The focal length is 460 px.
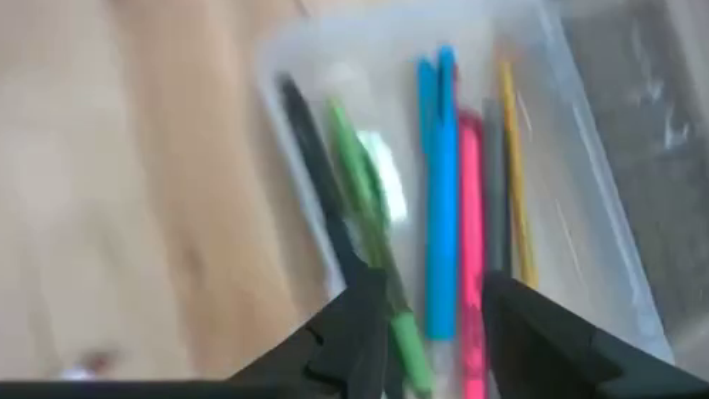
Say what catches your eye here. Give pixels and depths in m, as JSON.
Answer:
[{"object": "supply box", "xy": [432, 205], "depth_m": 0.206}]

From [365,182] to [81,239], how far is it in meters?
0.111

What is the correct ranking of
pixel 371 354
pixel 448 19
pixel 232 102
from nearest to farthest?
pixel 371 354 → pixel 232 102 → pixel 448 19

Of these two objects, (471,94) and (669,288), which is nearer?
(471,94)

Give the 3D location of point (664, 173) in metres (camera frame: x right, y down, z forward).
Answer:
(0.179, -0.015, 0.253)

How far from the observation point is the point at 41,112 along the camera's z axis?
182 mm

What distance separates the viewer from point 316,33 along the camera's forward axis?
0.213m

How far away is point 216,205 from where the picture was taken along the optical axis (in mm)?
194

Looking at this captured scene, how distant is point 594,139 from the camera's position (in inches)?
7.90

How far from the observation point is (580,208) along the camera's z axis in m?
0.219

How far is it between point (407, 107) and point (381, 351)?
0.492ft

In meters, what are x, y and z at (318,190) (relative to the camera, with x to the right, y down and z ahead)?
(-0.014, -0.004, 0.197)

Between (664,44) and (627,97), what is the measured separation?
0.046 metres

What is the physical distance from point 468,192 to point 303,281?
0.270ft

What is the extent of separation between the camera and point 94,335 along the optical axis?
17.8cm

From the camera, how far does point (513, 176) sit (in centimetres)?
21.7

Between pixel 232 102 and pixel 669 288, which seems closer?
pixel 232 102

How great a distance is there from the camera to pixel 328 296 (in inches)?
7.93
